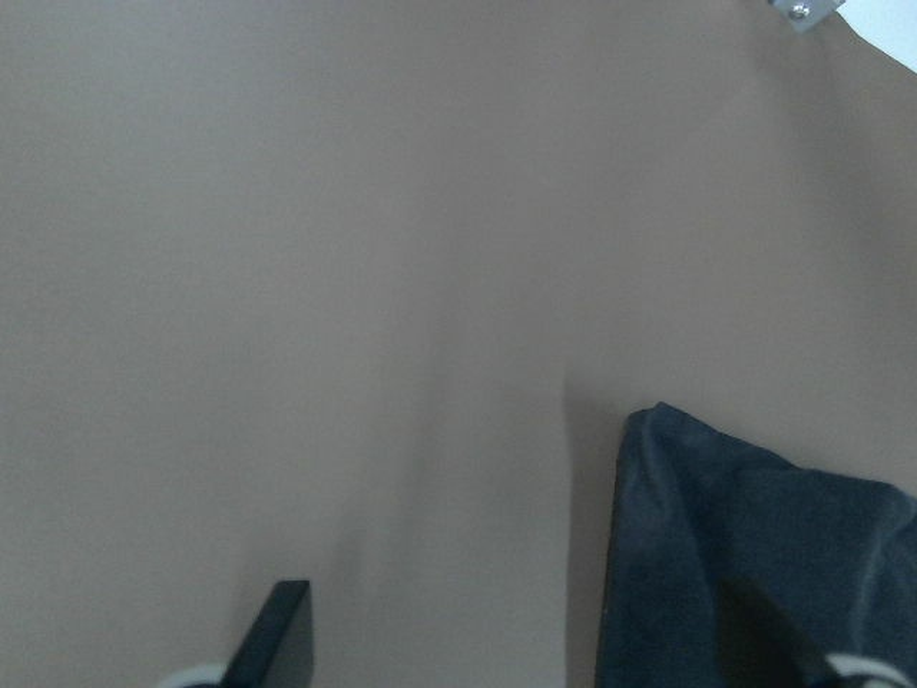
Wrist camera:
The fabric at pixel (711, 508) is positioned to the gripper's right.
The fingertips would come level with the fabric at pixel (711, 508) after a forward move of 8.3 centimetres.
